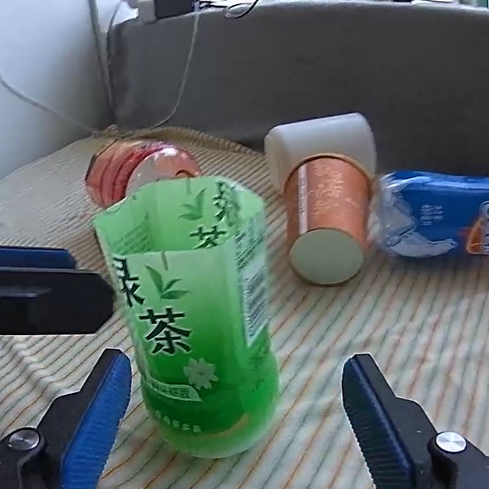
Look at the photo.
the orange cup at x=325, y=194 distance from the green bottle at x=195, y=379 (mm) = 177
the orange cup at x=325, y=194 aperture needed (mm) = 55
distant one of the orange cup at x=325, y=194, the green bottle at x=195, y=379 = orange cup
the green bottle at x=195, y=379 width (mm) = 50
